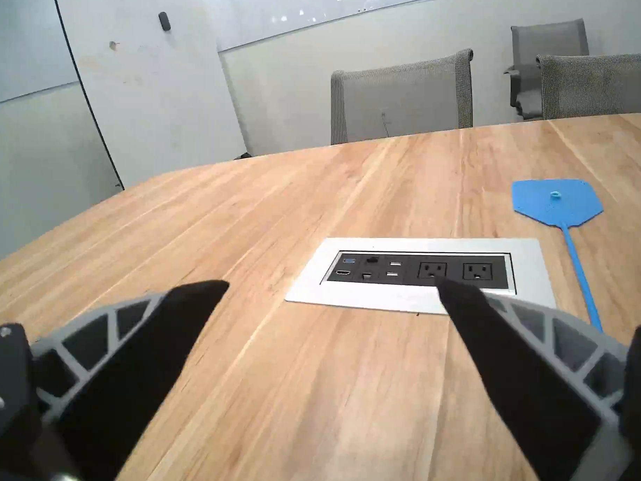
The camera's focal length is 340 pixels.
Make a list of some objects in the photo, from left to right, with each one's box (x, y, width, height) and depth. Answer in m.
- table power outlet panel: [326, 251, 185, 39], 0.317 m
- gray mesh chair: [331, 49, 142, 95], 0.934 m
- gray mesh chair: [505, 19, 84, 101], 1.891 m

